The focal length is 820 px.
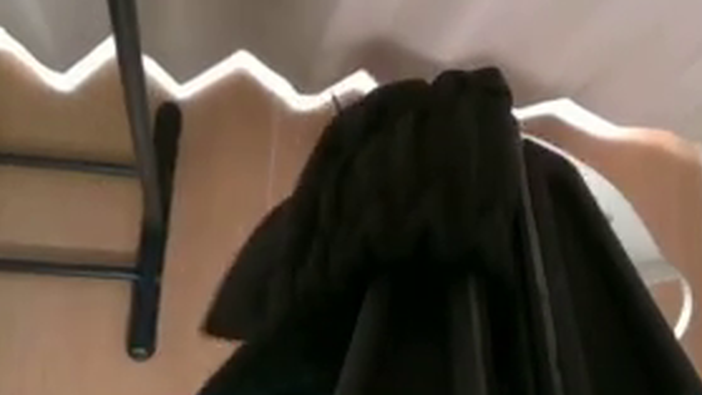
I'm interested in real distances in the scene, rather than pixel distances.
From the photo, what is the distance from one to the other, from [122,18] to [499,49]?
2.342 ft

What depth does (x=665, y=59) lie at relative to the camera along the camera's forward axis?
4.128 feet

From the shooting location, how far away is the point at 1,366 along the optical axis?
1.218m

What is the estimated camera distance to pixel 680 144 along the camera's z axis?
158.2 centimetres

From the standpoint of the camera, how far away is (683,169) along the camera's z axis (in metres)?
1.563

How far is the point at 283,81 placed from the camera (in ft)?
4.713

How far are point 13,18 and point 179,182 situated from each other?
0.338m

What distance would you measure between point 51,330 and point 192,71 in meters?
0.450

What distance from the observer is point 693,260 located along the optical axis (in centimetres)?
150.2

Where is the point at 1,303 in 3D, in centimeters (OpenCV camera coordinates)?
(-50.2, 15.3, 124.5)

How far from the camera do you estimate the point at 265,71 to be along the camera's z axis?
1.446m

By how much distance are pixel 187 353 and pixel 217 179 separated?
0.935ft

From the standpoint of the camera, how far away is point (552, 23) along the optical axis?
1.178 m

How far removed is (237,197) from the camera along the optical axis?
1369 mm

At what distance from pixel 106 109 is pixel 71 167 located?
117 millimetres

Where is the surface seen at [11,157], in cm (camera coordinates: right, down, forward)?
(-50.9, -6.1, 130.1)

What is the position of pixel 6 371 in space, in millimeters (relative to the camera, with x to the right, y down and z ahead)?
(-484, 246, 1216)
